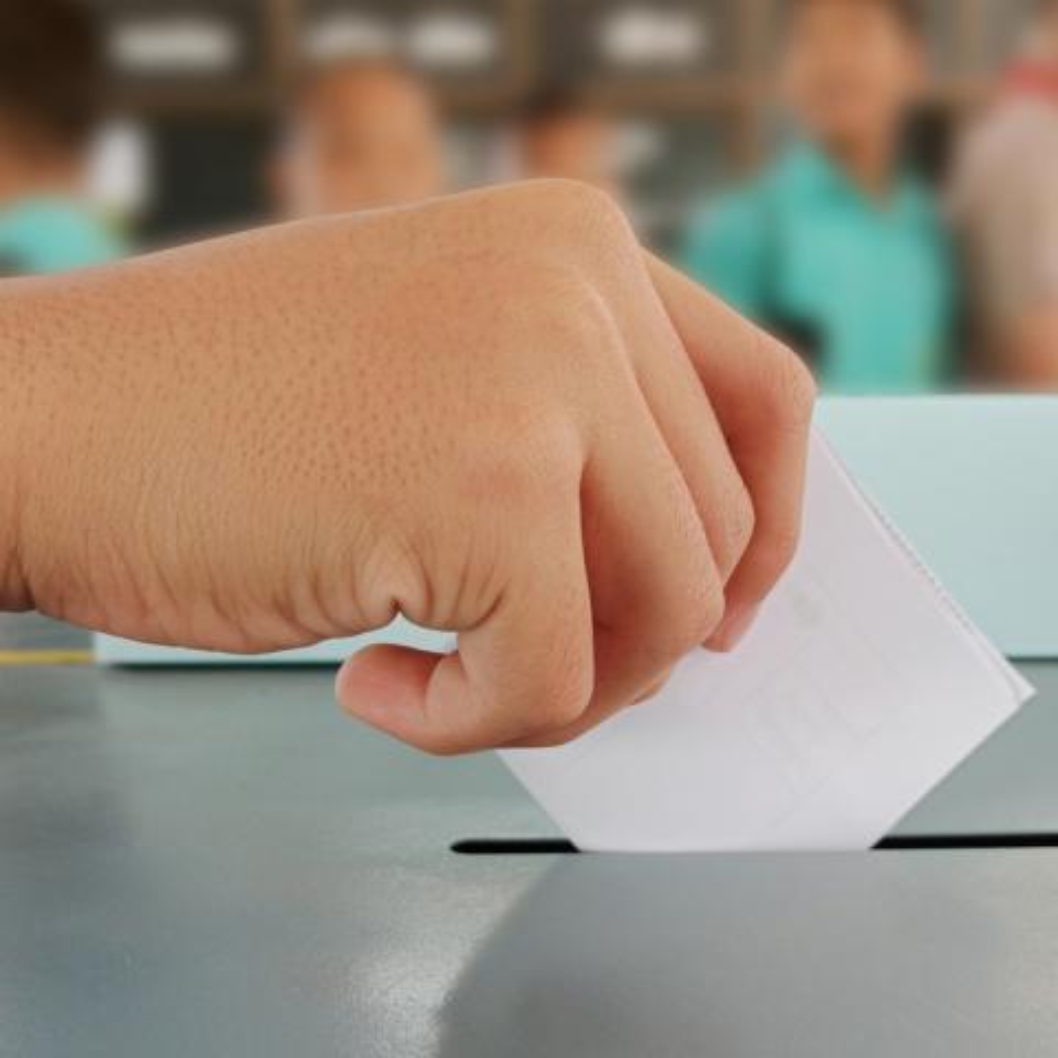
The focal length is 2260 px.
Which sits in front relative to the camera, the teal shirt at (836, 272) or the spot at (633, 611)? spot at (633, 611)
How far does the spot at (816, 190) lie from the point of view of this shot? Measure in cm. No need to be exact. 320
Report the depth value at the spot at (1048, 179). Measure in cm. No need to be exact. 302
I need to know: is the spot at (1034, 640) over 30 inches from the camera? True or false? True.
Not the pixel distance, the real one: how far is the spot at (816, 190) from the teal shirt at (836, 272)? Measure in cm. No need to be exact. 13
